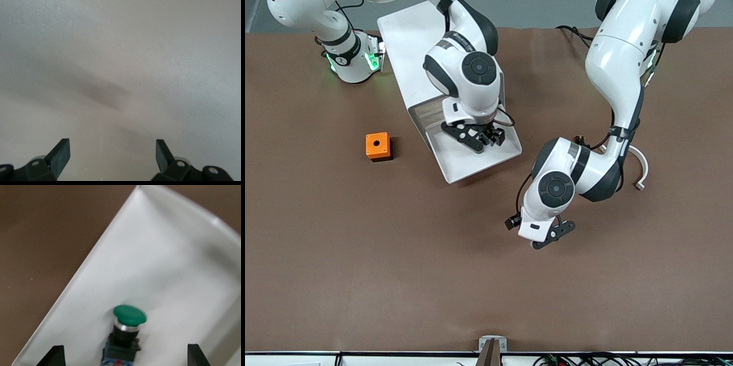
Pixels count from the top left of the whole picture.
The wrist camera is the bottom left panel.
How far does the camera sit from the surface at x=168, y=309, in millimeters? Looks like 253 millimeters.
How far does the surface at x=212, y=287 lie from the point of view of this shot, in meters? Roughly 0.248 meters.
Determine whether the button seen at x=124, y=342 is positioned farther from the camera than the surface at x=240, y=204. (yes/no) No.
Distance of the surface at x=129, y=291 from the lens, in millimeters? Somewhere near 245 millimeters.
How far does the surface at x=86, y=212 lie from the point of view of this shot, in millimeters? Roughly 305 millimeters.
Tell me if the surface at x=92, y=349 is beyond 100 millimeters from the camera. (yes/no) Yes.
